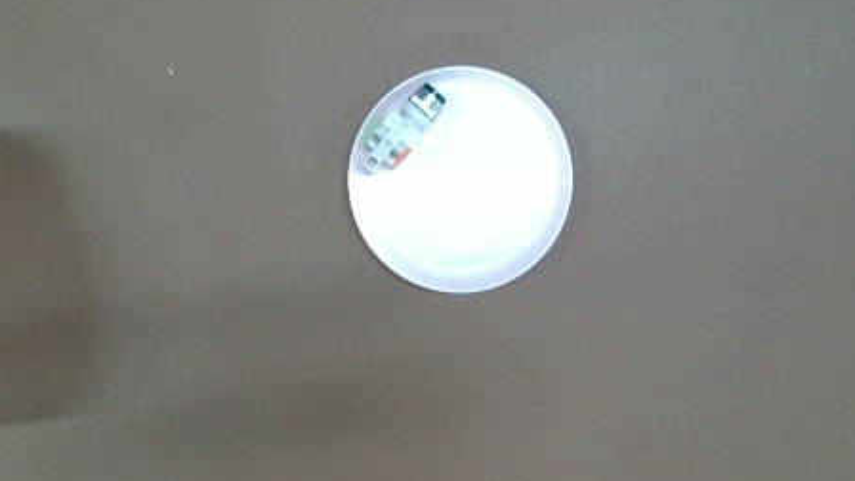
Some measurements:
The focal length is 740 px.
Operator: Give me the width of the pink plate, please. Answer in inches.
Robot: 7.3 in.
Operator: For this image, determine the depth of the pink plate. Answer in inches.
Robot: 24.4 in.
